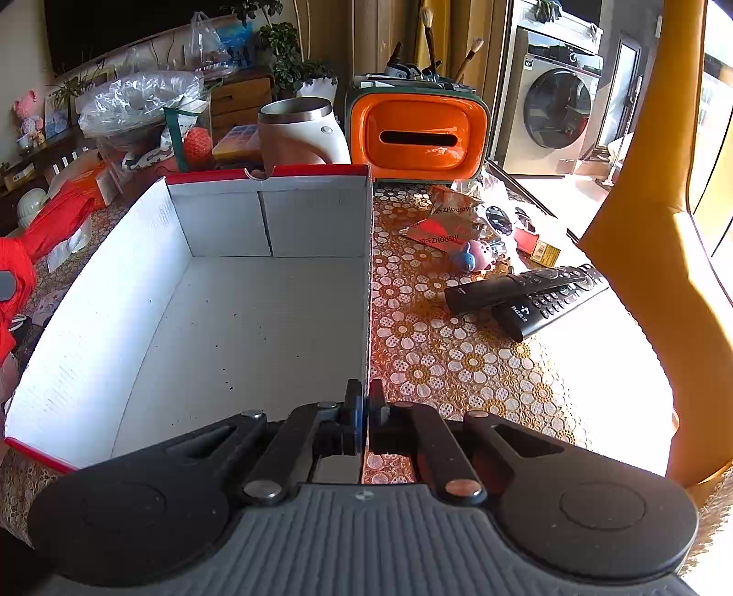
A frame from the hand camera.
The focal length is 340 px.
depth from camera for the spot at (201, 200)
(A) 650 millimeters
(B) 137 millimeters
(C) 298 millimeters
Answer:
C
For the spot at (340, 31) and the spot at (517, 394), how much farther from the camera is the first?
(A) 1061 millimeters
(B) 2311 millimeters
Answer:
A
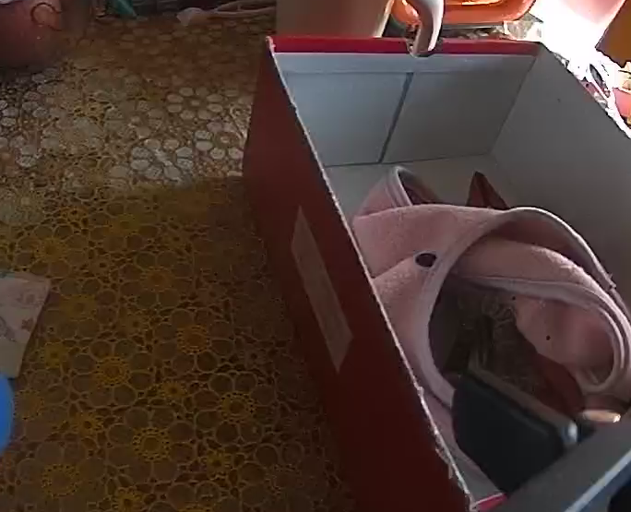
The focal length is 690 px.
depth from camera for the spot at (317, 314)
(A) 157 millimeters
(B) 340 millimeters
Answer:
B
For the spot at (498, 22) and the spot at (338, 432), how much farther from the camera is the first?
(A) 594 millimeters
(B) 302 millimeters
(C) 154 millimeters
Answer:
B
